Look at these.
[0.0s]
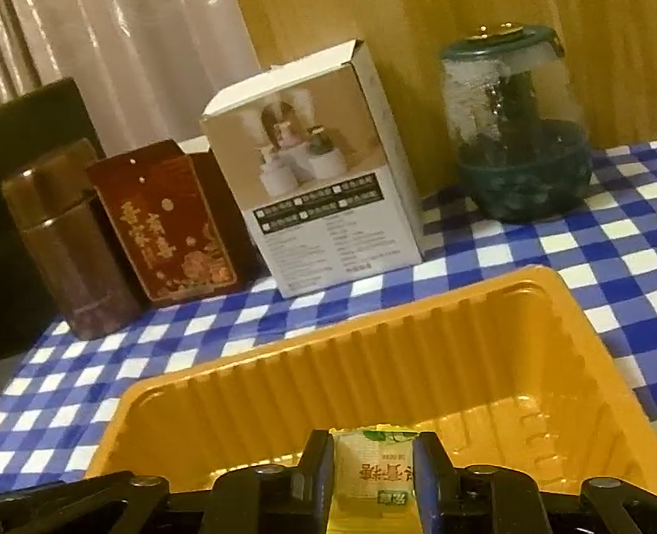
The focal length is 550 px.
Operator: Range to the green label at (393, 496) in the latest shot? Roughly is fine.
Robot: Around 13 centimetres
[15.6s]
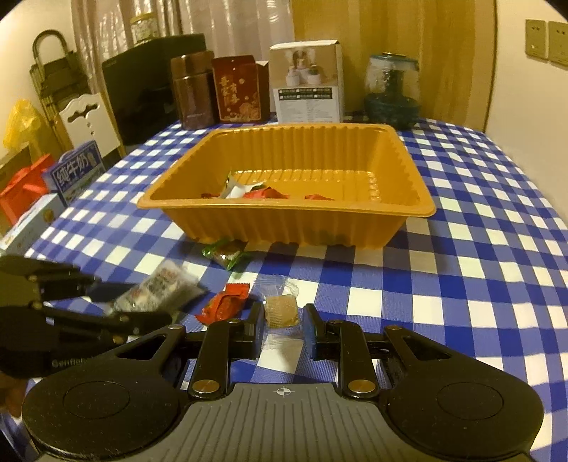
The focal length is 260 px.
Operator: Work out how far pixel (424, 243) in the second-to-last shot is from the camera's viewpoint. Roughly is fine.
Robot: Around 50 centimetres
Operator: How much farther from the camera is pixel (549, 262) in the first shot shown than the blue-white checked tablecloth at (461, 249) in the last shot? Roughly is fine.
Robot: 18 centimetres
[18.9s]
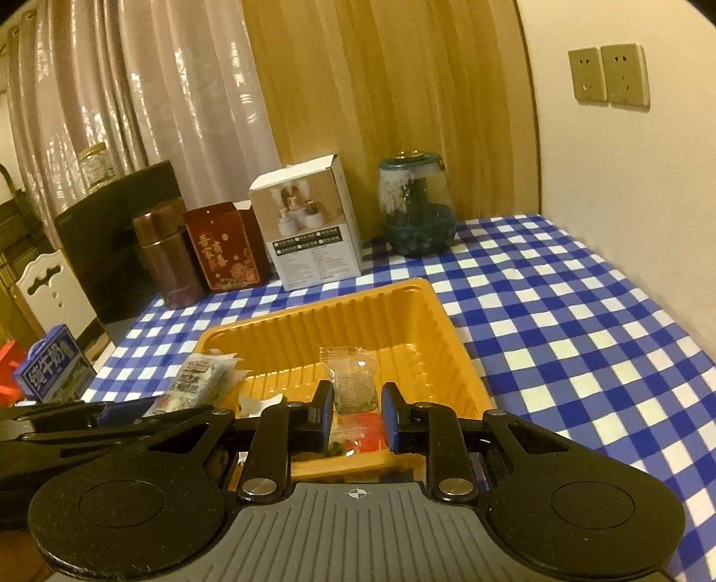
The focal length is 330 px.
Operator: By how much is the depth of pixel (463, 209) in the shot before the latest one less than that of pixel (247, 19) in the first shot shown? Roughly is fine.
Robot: 24 centimetres
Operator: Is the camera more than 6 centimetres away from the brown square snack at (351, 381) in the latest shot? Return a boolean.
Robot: True
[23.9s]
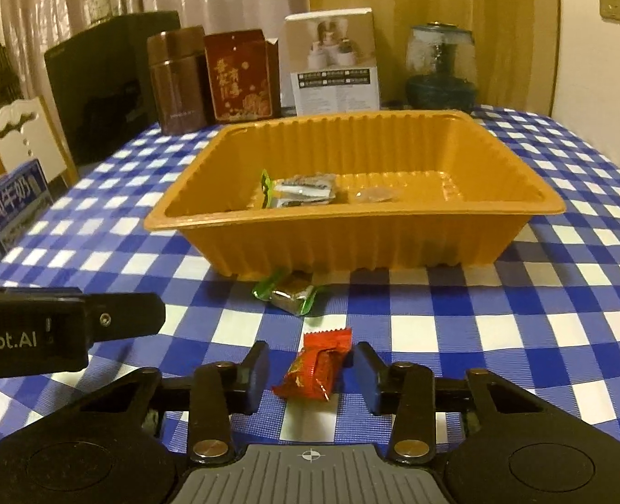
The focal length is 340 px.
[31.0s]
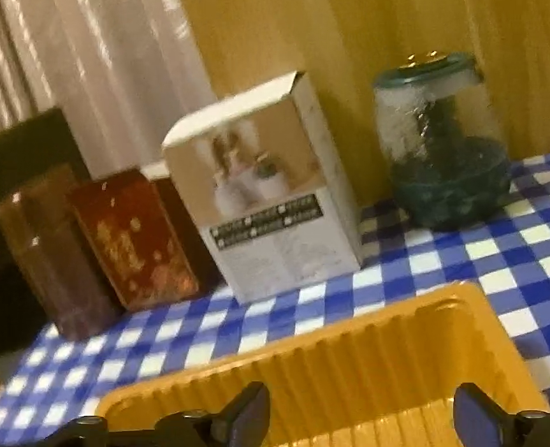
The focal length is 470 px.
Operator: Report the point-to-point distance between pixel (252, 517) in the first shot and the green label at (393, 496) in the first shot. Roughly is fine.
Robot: Around 6 centimetres
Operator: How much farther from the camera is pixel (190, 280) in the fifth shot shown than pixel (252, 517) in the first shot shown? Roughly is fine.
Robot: 45 centimetres
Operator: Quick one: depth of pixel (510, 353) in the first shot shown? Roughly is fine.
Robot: Around 30 centimetres
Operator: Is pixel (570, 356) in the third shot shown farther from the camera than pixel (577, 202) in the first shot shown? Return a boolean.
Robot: False
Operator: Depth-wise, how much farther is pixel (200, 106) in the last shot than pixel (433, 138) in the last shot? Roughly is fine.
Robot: Around 102 centimetres
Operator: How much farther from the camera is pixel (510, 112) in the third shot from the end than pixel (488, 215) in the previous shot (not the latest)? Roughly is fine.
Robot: 32 centimetres
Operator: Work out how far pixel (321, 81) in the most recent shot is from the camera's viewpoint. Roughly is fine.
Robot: Around 52 centimetres
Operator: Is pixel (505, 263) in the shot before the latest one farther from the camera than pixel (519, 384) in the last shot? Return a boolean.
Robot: True
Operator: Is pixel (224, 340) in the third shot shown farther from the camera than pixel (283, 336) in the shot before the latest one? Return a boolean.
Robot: True
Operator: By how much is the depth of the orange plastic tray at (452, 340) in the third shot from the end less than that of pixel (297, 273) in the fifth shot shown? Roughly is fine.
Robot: 19 centimetres
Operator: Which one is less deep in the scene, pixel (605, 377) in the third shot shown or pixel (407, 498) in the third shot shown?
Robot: Pixel (407, 498) in the third shot shown
